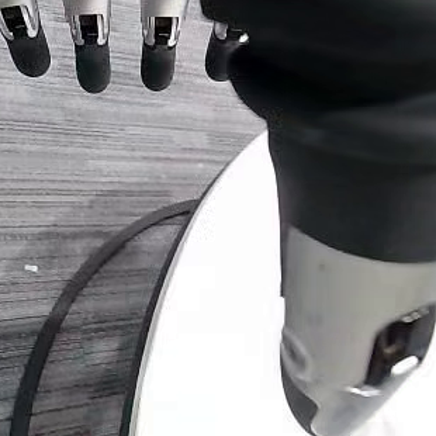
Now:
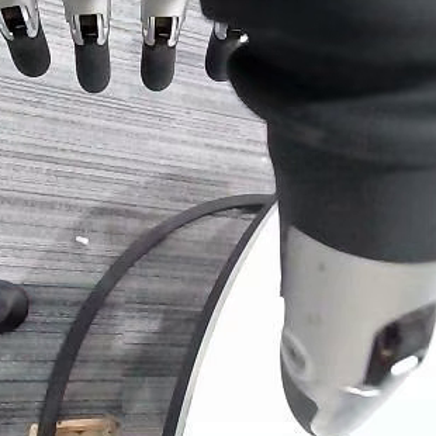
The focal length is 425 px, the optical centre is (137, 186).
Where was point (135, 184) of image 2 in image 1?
[79, 205]
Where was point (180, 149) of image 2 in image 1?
[120, 165]
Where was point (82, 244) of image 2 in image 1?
[31, 272]
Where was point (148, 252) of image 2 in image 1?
[99, 269]
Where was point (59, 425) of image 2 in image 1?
out of view
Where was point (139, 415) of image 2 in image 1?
out of view
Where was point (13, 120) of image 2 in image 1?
out of view
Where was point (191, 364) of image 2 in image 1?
[137, 374]
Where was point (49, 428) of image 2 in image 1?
out of view
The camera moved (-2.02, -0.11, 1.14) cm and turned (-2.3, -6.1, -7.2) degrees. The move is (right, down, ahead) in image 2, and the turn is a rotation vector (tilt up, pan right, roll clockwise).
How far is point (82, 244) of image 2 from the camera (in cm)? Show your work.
Match in image 1: (31, 272)
Lens distortion: small
Corrected for the turn = (31, 272) rotated by (2.3, 6.1, 7.2) degrees = (70, 242)
Disparity in x = 70 − 82 = -12 px
Pixels from centre = 70 − 137 = -67 px
Depth = (focal length × move right − pixels from centre × move ahead) ÷ disparity = (425 × (-2.02) − (-67) × 1.14) ÷ (-12) = (-858.5 − (-76.38)) ÷ (-12) = -782.12 ÷ (-12) = 65.2 cm
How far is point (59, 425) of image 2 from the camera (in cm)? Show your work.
Match in image 1: out of view, so can't triangulate
Depth ≈ 57.5 cm
